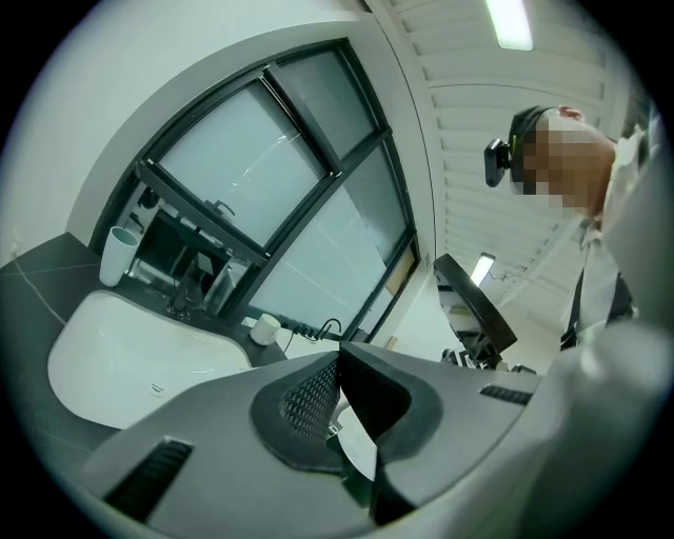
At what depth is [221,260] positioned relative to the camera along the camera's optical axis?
907 millimetres

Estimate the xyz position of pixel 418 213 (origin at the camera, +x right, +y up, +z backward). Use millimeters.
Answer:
(1157, 769, -2066)

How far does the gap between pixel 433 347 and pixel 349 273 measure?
102.76 inches

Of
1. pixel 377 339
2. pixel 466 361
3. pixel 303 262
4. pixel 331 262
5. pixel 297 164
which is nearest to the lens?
pixel 466 361

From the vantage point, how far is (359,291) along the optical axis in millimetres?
2031

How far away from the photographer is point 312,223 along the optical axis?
1.200m

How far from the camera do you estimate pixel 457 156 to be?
48.87 inches

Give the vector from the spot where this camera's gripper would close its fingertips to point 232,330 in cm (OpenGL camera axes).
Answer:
(-36.7, -16.3, -35.3)

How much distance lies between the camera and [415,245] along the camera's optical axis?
267.0cm

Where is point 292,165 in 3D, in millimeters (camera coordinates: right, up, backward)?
(-295, 660, -914)

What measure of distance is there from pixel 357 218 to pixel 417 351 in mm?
2975

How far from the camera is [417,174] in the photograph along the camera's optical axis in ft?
5.059

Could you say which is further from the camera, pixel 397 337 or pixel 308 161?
pixel 397 337

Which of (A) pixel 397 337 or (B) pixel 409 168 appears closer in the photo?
(B) pixel 409 168

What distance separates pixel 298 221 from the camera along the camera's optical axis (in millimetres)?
1021

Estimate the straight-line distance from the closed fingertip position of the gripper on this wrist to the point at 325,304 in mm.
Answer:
1611

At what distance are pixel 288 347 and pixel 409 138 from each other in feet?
7.295

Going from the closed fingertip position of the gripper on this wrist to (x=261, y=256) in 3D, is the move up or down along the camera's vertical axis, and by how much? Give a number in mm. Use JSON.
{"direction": "up", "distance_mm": 120}

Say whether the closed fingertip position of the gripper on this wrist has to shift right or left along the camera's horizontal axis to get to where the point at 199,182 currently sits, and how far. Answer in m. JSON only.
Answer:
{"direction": "left", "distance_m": 0.721}

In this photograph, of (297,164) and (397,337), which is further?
(397,337)

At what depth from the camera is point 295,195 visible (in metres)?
1.015

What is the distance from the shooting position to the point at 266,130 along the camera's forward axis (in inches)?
28.03

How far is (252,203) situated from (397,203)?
1.779 meters

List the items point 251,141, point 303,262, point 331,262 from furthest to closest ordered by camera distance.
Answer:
point 331,262
point 303,262
point 251,141

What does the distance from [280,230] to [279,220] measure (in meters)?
0.065

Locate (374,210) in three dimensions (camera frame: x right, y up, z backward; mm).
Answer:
(402, 624, -1659)

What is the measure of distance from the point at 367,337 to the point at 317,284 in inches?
73.51
